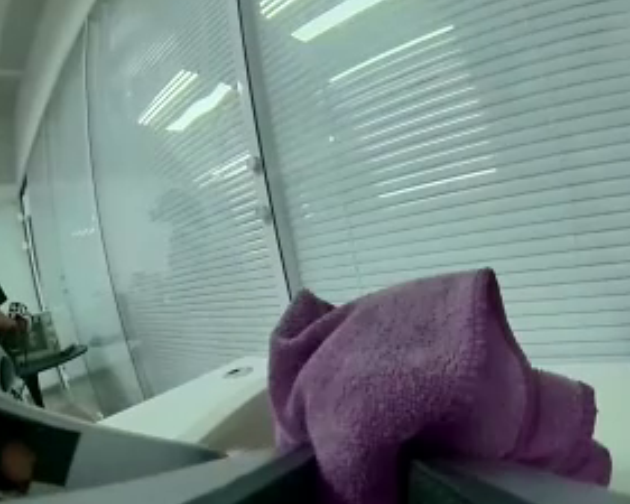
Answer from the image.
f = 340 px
Weighing point x=348, y=415 against point x=552, y=184 for camera distance, the nearer is point x=348, y=415.
The cloth @ x=409, y=379 and point x=54, y=157 are 264 cm apart.
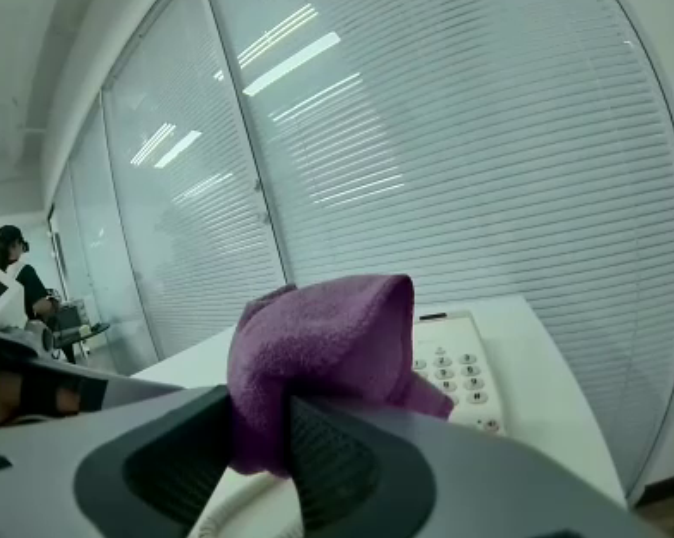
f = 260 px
Weighing point x=43, y=246 against the cloth @ x=318, y=341 for camera distance, the nearer is the cloth @ x=318, y=341.
The telephone @ x=459, y=379 and the cloth @ x=318, y=341 are 26 cm apart.
